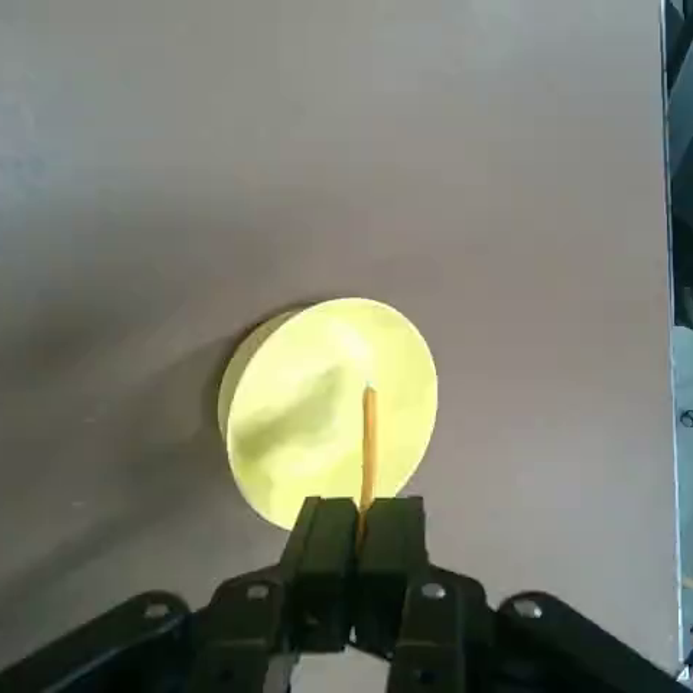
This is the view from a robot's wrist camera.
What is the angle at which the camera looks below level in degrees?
around 56 degrees
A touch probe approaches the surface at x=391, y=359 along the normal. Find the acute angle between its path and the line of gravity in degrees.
around 70 degrees
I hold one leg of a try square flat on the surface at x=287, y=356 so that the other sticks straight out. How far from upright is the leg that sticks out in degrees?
around 15 degrees
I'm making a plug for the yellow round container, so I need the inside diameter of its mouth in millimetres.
around 109 mm
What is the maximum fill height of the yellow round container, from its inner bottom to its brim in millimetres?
around 42 mm
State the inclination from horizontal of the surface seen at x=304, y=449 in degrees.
around 12 degrees
